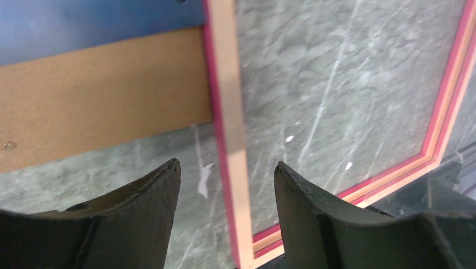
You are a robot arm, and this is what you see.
how far till the fingertips are even with the brown backing board at (100, 111)
(Unit: millimeters) Digits only.
16

lateral delta fingertips to the brown backing board at (100, 111)
(Unit: millimeters) Digits only. Positive means right.
-72

